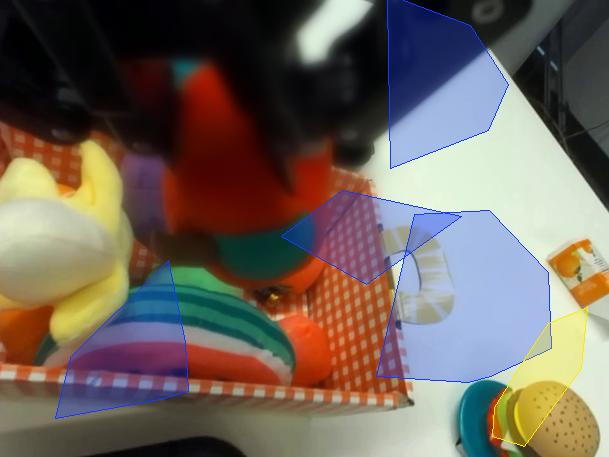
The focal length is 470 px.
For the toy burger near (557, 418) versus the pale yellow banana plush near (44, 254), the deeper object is the toy burger.
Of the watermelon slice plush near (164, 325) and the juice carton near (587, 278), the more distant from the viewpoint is the juice carton.
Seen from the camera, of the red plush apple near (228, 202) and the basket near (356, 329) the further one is the basket.
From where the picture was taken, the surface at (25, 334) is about 10.0 in away.
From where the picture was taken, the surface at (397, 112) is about 4.3 in away.
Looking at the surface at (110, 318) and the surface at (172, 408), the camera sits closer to the surface at (110, 318).
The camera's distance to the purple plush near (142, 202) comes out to 11.3 in.
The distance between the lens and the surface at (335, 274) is 14.3 in.
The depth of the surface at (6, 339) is 10.1 in.
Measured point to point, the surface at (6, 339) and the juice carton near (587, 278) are 22.7 in apart.
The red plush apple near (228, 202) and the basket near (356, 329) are 7.9 in apart.
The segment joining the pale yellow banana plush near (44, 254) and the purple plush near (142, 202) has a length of 3.5 in.
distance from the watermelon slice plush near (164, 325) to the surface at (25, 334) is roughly 3.0 in
